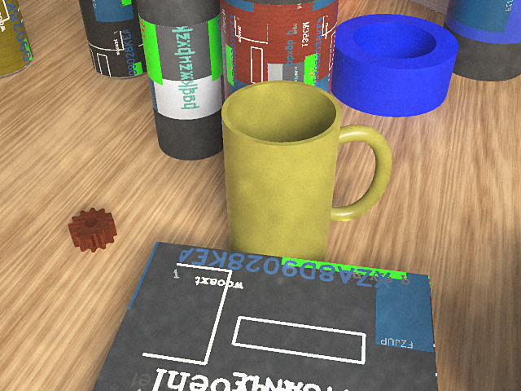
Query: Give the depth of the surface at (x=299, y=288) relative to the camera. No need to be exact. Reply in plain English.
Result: I'd say 32 cm.
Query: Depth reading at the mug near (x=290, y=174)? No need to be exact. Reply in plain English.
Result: It's roughly 30 cm from the lens.
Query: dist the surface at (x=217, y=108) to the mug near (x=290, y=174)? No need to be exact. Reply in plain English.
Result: Roughly 16 cm in a straight line.
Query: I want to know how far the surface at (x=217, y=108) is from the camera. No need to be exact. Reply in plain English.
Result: Around 44 cm.
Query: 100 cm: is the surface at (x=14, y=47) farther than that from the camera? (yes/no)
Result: No.
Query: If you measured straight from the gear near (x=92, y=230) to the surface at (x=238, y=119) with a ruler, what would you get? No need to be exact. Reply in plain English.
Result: Just about 13 cm.
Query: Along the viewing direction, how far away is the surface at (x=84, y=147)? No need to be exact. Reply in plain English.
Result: Looks like 47 cm.
